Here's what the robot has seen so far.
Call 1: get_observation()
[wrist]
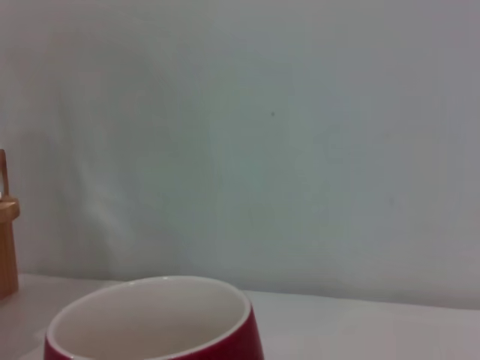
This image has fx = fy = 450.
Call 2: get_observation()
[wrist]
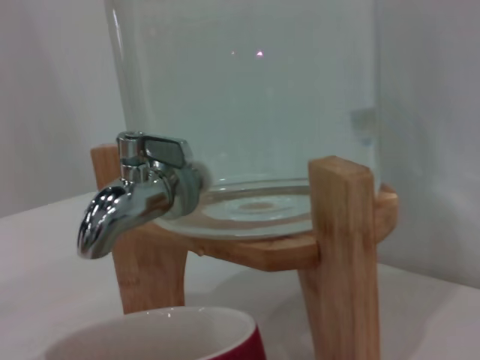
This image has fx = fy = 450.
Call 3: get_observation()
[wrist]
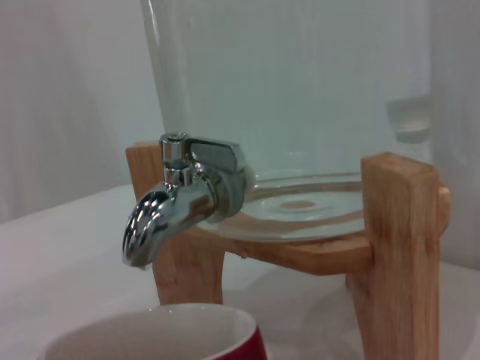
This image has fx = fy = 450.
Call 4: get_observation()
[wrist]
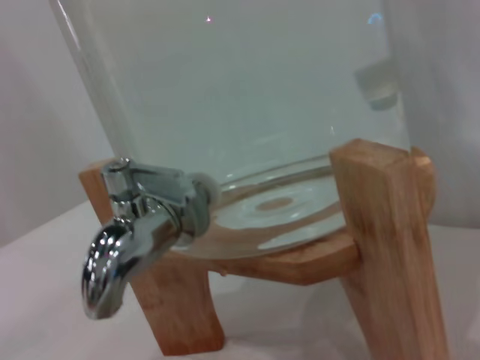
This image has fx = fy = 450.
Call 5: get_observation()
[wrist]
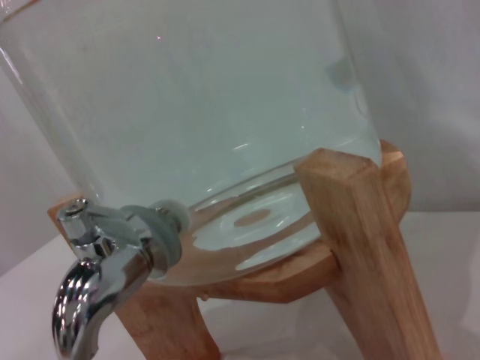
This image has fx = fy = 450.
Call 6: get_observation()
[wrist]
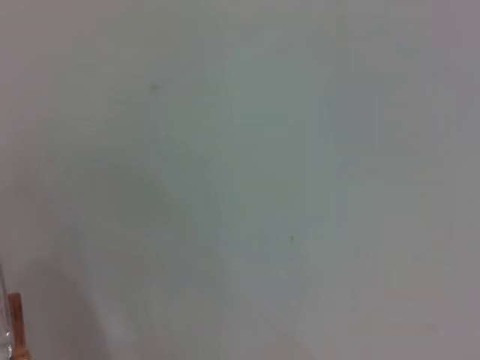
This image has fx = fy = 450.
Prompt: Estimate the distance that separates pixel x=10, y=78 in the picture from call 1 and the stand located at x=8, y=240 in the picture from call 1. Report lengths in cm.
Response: The distance is about 16.5 centimeters.

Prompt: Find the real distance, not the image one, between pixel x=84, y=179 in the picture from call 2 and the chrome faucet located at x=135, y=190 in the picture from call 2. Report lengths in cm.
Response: approx 57.9 centimeters

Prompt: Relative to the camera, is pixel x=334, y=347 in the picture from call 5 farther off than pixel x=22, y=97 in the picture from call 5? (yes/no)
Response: Yes.

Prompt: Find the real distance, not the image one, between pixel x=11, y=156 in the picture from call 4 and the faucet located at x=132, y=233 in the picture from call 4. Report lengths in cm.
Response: I get 69.4 centimeters.

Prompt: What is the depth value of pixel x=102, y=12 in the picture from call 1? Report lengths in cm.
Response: Close to 42.7 centimeters.

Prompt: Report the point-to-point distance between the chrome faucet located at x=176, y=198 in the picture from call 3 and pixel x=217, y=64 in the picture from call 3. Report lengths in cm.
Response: ~7.2 centimeters

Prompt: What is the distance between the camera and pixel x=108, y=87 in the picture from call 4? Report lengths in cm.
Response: Roughly 20.7 centimeters.

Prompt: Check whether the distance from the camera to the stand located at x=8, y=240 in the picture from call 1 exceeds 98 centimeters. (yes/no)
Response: No.

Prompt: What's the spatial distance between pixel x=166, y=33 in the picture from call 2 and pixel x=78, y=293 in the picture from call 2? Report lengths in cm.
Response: The distance is about 27.4 centimeters.

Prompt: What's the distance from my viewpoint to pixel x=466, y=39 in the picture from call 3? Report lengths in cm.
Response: Roughly 33.3 centimeters from the viewpoint.

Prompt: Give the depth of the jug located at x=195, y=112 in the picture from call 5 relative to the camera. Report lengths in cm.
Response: Maybe 20.2 centimeters.

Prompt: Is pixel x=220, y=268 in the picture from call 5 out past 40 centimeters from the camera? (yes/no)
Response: No.

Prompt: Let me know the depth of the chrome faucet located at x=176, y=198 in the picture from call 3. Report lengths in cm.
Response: About 20.8 centimeters.

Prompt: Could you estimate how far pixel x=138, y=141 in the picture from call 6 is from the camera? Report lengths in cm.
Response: I'd estimate 42.3 centimeters.

